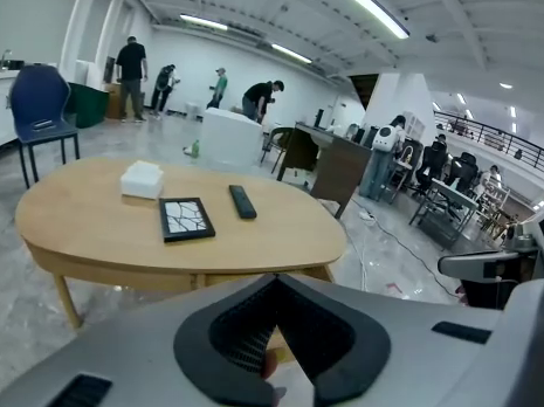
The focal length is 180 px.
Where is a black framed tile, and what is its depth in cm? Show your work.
Location: (185, 218)
Edge pixels: (160, 220), (207, 215)
Size in pixels = √((207 − 160)² + (220 − 215)²) = 47 px
Actual size ≈ 10.8 cm
Depth = focal length × actual size / size in pixels = 180 × 10.8 / 47 = 41.4 cm
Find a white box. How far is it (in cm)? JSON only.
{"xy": [142, 179], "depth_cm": 38.5}
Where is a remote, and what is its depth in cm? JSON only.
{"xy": [241, 202], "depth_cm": 51.2}
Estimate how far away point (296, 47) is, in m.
3.82
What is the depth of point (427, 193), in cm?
210.3
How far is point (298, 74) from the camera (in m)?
4.97
